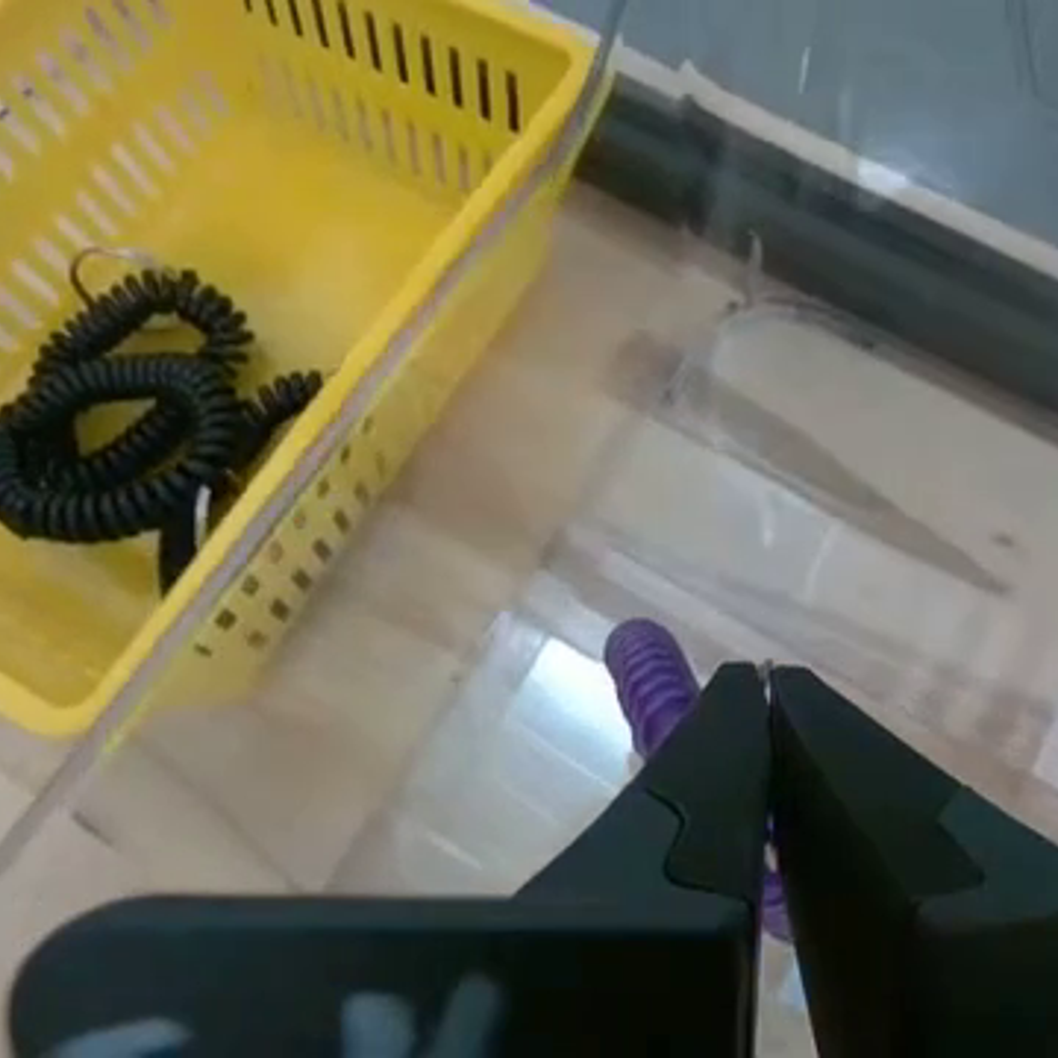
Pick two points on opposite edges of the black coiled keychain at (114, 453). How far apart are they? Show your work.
Real size ≈ 6.4 cm
Edges: (50, 540), (229, 300)
Size in the image = √((229 − 50)² + (540 − 300)²) = 299 px
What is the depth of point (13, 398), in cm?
21.0
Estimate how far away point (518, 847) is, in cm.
18.3
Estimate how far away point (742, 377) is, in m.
0.221
